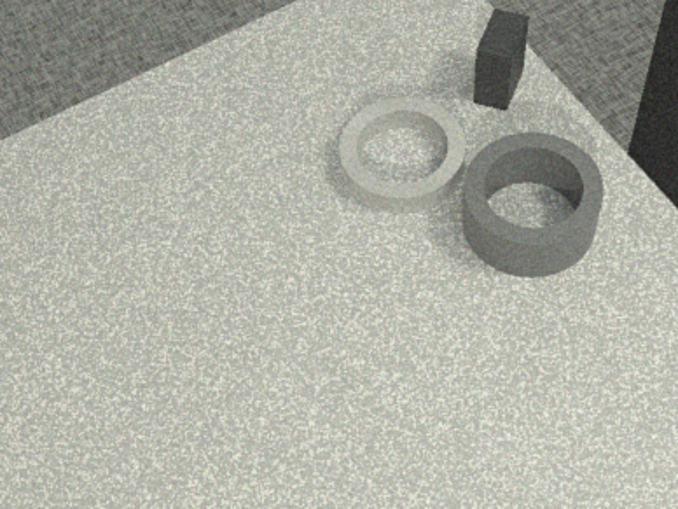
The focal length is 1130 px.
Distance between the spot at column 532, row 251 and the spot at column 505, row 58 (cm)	17.0
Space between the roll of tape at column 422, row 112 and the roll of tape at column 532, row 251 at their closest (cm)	1.3
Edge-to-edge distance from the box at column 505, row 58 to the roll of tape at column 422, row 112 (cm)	3.6
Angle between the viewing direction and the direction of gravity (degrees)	32
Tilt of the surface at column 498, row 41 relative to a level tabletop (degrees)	0
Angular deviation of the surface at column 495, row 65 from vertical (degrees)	0
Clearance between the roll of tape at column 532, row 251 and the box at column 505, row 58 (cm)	6.0
